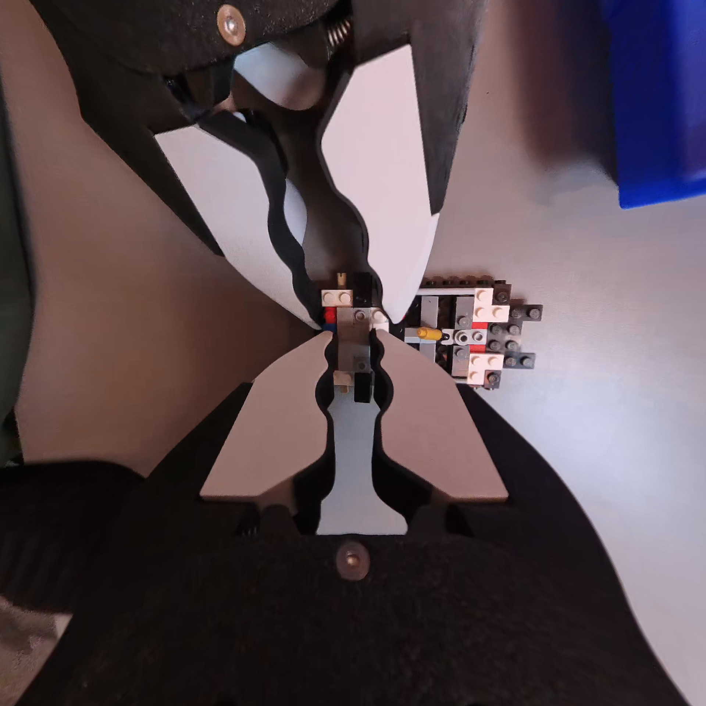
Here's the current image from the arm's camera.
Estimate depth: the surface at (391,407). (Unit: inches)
3 in
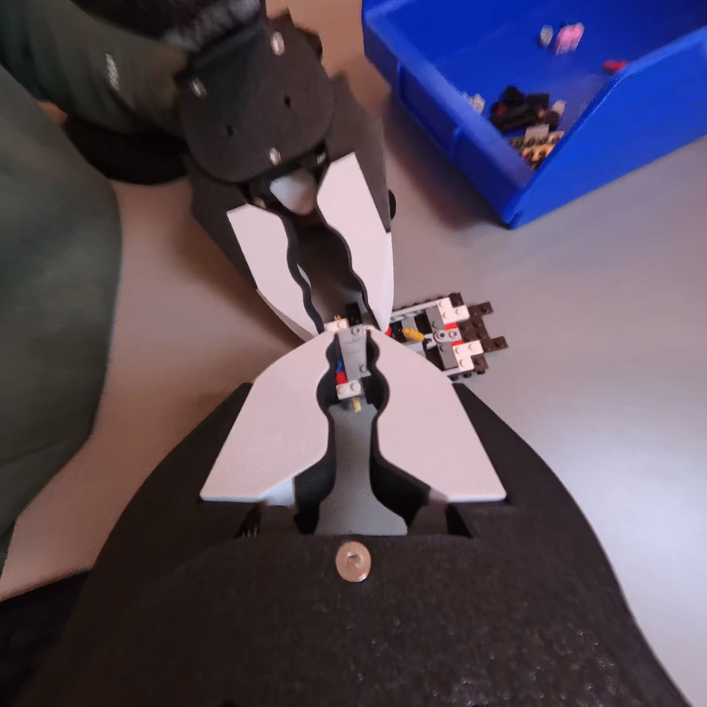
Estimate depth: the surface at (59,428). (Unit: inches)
8 in
